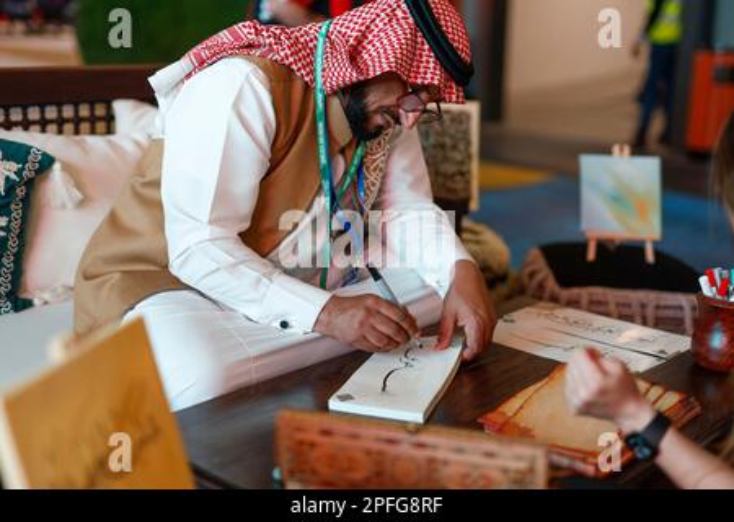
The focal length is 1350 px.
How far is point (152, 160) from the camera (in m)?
2.40
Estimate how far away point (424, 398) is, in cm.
200.5
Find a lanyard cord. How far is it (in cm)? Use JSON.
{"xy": [327, 160], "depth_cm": 236.5}
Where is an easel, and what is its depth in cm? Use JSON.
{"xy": [619, 237], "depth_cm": 305.3}
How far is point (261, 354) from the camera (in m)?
2.16
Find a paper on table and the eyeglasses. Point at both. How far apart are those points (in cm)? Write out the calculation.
Paper on table: at (586, 333), depth: about 233.4 cm
Eyeglasses: at (413, 108), depth: about 229.4 cm
Offset in the image plane: about 48.8 cm
Depth offset = 233.4 - 229.4 = 4.0 cm
Distance = sqrt(offset in the image plane^2 + depth offset^2) = sqrt(48.8^2 + 4.0^2) = 49.0 cm
